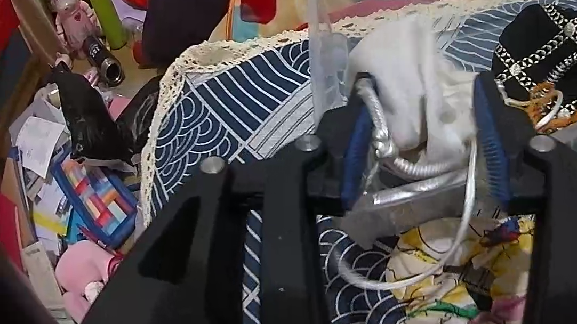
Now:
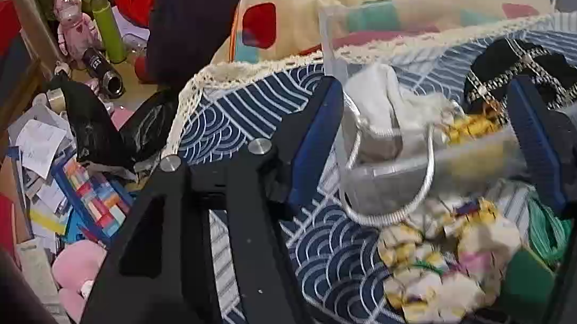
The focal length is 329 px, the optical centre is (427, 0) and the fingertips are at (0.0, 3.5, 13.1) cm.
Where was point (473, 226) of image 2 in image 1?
[512, 258]
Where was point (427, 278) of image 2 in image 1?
out of view
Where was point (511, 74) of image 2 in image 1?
[550, 48]
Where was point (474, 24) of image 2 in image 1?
out of view
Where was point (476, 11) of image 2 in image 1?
out of view
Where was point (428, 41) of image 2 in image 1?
[445, 9]
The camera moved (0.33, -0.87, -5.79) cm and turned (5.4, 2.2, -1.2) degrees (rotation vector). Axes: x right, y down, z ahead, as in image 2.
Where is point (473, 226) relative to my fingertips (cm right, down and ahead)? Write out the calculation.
In image 1: (512, 258)
Lens distortion: too large to triangulate
Depth ~ 15.2 cm
Right of the camera ~ 2.6 cm
Down from the camera ~ 12.8 cm
From the fingertips = (right, down, depth) - fingertips = (2.6, 12.8, 15.2) - (0.0, 3.5, 13.1) = (2.6, 9.3, 2.1) cm
Between the fingers? no
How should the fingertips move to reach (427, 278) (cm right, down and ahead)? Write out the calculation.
In image 1: out of view, so can't triangulate
Depth ~ 12.8 cm
Right of the camera ~ 0.0 cm
Down from the camera ~ 14.8 cm
From the fingertips = (right, down, depth) - fingertips = (0.0, 14.8, 12.8) - (0.0, 3.5, 13.1) = (0.0, 11.3, -0.3) cm
Between the fingers? no
